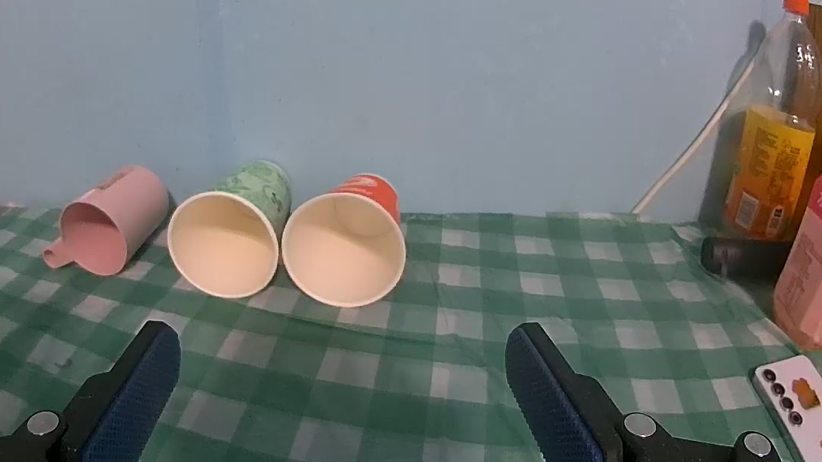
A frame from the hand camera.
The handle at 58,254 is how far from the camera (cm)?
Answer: 36.4
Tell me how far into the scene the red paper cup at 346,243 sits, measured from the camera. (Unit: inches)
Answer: 14.1
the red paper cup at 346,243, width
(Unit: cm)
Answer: 8.7
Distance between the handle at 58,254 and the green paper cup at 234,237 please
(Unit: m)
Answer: 0.168
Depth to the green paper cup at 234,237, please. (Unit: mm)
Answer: 387
